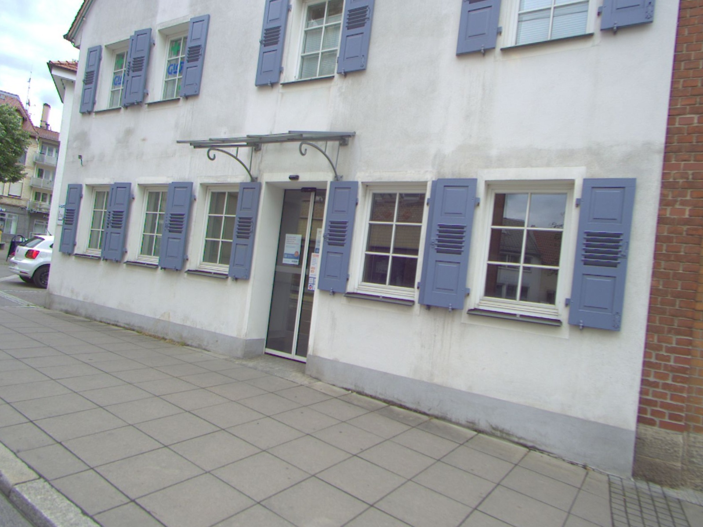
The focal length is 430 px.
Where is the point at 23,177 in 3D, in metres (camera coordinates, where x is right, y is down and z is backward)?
(-29.04, -7.34, -39.84)

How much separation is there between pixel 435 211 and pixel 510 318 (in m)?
1.34

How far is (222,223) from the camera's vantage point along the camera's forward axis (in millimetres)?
7348

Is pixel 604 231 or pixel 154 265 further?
pixel 154 265

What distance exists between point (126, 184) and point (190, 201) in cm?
176

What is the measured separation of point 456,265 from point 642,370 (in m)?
1.89

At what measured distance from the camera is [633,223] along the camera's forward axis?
3764 mm

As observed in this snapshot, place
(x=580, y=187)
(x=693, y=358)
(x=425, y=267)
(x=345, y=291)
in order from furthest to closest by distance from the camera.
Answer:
(x=345, y=291) → (x=425, y=267) → (x=580, y=187) → (x=693, y=358)

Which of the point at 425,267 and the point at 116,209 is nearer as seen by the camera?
the point at 425,267

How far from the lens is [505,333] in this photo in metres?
4.31

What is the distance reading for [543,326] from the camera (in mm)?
4133

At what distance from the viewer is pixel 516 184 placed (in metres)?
4.54

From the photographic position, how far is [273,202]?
6.38 metres

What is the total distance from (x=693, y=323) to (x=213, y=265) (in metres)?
6.04

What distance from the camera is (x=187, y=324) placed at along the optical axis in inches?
267

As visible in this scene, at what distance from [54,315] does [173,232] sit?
331cm

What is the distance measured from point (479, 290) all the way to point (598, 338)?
4.00 ft

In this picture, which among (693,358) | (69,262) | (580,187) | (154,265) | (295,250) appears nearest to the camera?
(693,358)

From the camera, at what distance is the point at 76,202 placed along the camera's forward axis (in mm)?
8694

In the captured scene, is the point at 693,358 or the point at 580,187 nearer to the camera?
the point at 693,358

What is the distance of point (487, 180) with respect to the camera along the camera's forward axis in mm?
4568

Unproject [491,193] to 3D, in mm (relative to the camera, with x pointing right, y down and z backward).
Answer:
(1527, -738, -4687)

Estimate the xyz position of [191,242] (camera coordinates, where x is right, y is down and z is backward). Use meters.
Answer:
(-2.51, -0.31, -6.93)
